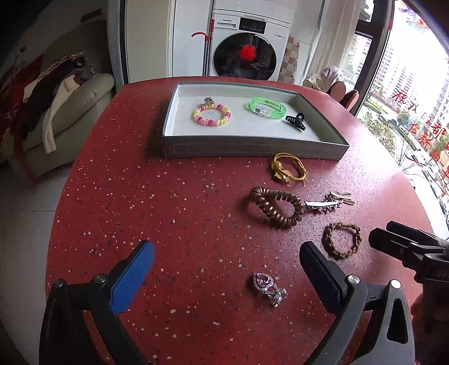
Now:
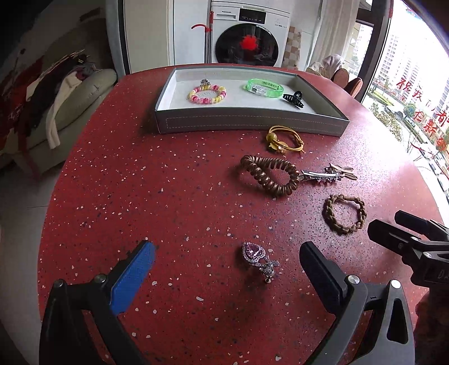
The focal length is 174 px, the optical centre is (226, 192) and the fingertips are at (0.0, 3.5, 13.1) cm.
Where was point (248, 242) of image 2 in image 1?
[258, 273]
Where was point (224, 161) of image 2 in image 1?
[232, 191]
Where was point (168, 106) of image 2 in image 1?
[172, 126]
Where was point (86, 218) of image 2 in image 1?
[95, 245]
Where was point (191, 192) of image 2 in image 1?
[203, 224]
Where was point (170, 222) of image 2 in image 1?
[184, 254]
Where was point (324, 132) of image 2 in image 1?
[324, 157]
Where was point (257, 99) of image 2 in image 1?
[260, 120]
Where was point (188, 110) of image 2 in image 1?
[197, 137]
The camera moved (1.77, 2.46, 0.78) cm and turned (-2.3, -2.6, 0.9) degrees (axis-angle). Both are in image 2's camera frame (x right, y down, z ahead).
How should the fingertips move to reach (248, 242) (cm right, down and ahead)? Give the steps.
Same point in image 1: (258, 273)
Lens distortion: too large to triangulate
Depth by eye: about 12.7 cm
Right of the camera: about 1.7 cm
Down from the camera: about 3.8 cm
Offset = (right, down, depth) - fingertips = (1.7, 3.8, 12.7) - (0.0, 3.5, 13.1) = (1.7, 0.3, -0.4) cm
Would closing now pinch that exact spot? yes
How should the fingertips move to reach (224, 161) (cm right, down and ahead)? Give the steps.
Same point in image 1: (232, 191)
Lens distortion: small
Without the rotation = (232, 191) rotated by (2.3, 2.6, -0.9) degrees = (240, 184)
Shift in y = 184 - 161 = 23 px
Pixels from centre = 184 - 192 = -8 px
Depth = (focal length * move down - pixels from centre * move ahead) / shift = (174 * 2.46 - (-8) * 0.78) / 23 = (428.04 - (-6.24)) / 23 = 434.28 / 23 = 18.9 cm
Right of the camera = (x - centre x) * depth / focal length = (224 - 226) * 18.9 / 174 = -0.2 cm
Down from the camera = (y - centre y) * depth / focal length = (161 - 192) * 18.9 / 174 = -3.4 cm
Offset = (right, down, depth) - fingertips = (-0.2, -3.4, 18.9) - (0.0, 3.5, 13.1) = (-0.2, -6.9, 5.8) cm
Would closing now pinch that exact spot? no
